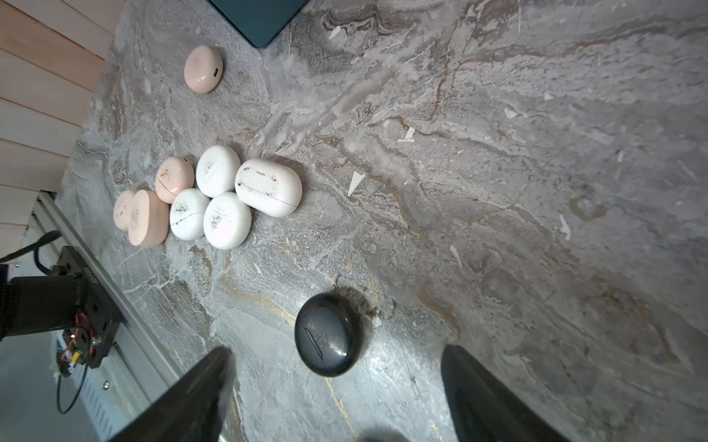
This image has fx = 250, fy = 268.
Between the surface at column 260, row 333 and the black case seen at column 328, row 334, what's closest to the camera?
The black case seen at column 328, row 334
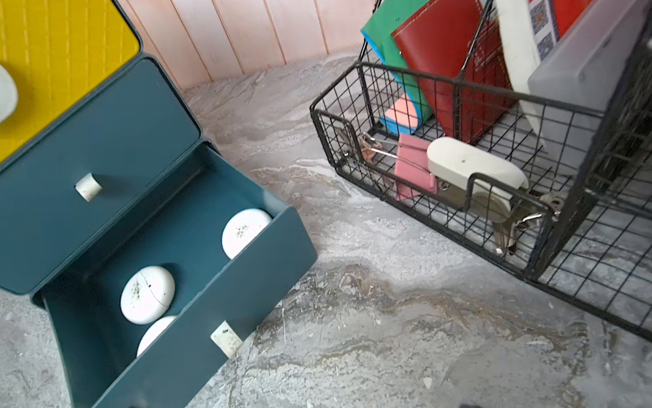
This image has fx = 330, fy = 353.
Between the surface at column 588, row 400 and the surface at column 340, row 362, what's closest to the camera?
The surface at column 588, row 400
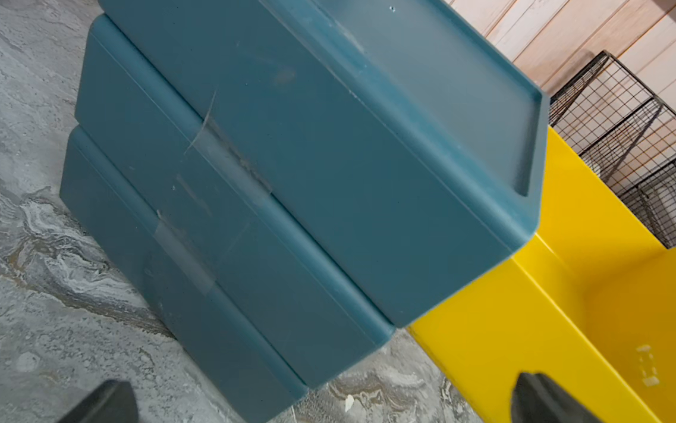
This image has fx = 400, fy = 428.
Between the drawer cabinet seen at column 289, row 107 and the surface at column 10, row 309, what's closest to the camera?
The drawer cabinet seen at column 289, row 107
